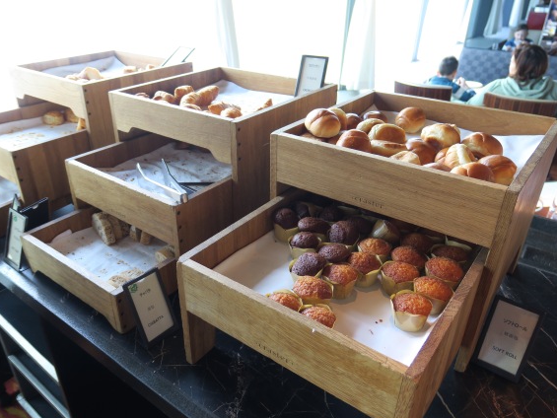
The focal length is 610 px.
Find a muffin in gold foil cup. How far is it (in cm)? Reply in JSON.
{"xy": [410, 310], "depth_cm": 83.3}
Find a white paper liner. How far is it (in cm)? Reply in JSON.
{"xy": [348, 311], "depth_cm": 90.6}
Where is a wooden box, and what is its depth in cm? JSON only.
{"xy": [429, 186], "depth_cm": 85.6}
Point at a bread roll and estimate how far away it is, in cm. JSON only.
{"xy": [482, 145], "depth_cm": 98.6}
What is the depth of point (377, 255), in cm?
95.8
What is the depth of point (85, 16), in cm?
190.3
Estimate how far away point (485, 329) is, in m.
0.959
